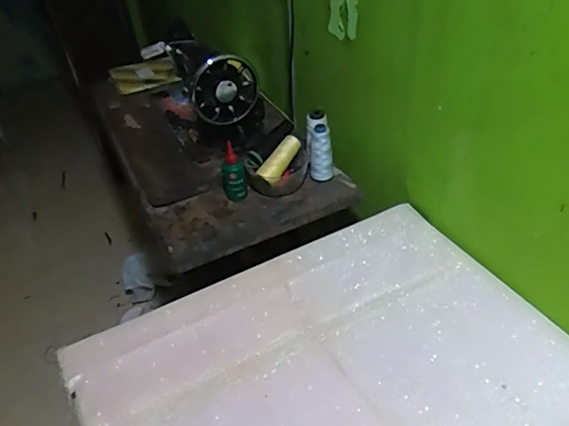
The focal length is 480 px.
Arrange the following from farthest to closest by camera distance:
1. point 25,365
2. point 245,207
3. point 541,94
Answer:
1. point 25,365
2. point 245,207
3. point 541,94

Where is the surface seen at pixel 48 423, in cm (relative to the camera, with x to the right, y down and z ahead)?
(-66.9, 59.9, 136.0)

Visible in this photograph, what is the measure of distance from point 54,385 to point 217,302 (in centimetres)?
103.4

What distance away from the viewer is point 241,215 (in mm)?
896

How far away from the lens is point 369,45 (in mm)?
809

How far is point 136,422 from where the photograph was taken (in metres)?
0.594

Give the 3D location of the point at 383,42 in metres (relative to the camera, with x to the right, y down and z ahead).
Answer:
(0.158, -0.271, 0.761)

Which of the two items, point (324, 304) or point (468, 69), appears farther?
point (324, 304)

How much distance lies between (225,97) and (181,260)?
31.7 centimetres

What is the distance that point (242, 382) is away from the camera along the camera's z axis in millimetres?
626

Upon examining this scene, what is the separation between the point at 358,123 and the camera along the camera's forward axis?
3.019 ft

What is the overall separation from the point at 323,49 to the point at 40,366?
130.8cm

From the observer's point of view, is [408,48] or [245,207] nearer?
[408,48]

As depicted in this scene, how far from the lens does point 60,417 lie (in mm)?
1378

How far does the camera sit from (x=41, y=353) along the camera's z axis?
5.144 ft

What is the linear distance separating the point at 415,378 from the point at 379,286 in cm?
15.4

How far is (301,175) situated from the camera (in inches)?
35.70

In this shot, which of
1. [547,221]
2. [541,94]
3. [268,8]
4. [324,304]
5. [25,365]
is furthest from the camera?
[25,365]

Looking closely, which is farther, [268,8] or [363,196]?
[268,8]

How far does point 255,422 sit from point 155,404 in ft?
0.438

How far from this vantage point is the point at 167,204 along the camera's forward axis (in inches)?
36.00

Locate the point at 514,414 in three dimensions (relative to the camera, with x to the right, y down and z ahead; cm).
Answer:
(26.8, 23.5, 55.9)

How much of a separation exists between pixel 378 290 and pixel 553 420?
0.267 m
